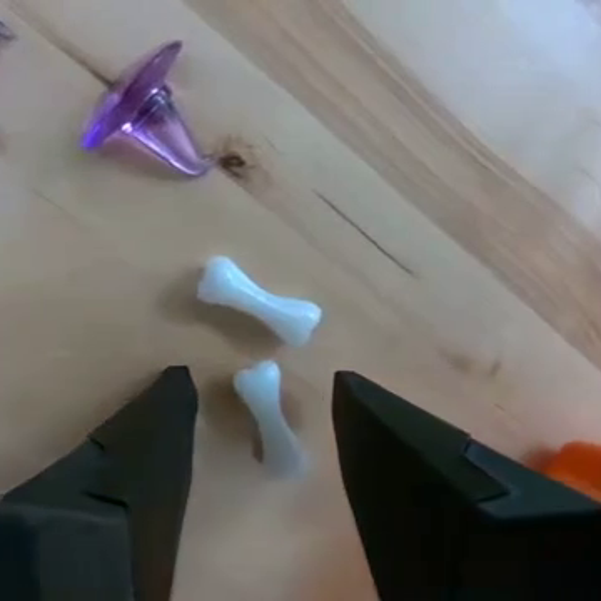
Q: Give me the depth of the small white bone near (262, 411). In mm, please.
A: 110 mm
